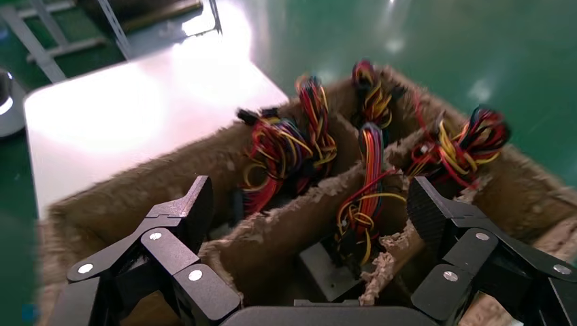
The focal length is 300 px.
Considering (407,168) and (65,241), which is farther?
(407,168)

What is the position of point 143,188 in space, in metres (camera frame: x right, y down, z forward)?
(-0.137, 0.021, 0.276)

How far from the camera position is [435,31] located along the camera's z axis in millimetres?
1955

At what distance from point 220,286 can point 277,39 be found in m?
2.116

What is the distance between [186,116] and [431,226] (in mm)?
640

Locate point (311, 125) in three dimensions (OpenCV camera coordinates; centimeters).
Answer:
(2.2, -4.2, 30.9)

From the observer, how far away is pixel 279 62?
181.9 centimetres

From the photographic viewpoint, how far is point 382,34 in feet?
6.425

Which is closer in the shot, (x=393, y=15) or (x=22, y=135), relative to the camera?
(x=22, y=135)

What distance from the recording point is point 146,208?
0.285 metres

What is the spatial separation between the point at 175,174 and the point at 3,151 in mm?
1725

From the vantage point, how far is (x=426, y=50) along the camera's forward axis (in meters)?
1.821

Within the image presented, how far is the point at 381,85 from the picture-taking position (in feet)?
1.197

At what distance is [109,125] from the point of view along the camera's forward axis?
0.674 m

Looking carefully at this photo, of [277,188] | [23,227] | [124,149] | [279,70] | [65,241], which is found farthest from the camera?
[279,70]

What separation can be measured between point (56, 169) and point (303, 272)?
57.8cm

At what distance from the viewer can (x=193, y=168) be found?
295 millimetres

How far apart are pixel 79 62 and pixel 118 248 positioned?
7.716ft

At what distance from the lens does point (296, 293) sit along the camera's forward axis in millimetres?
342

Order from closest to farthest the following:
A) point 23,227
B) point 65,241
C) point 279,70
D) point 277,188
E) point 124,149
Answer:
point 65,241, point 277,188, point 124,149, point 23,227, point 279,70

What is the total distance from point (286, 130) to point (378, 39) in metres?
1.927

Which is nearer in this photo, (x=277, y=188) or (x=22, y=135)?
(x=277, y=188)

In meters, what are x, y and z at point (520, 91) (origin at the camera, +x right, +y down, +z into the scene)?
(1.215, -0.396, 1.549)
